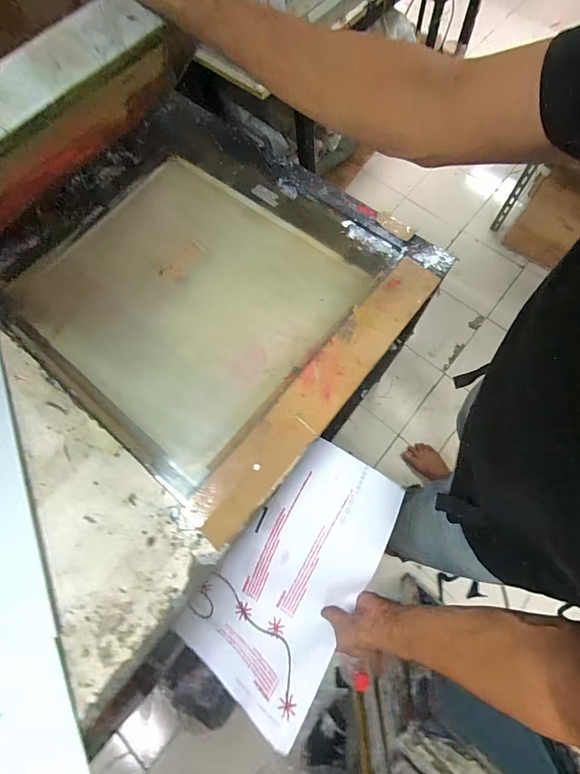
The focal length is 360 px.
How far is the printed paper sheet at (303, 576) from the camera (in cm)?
57.7
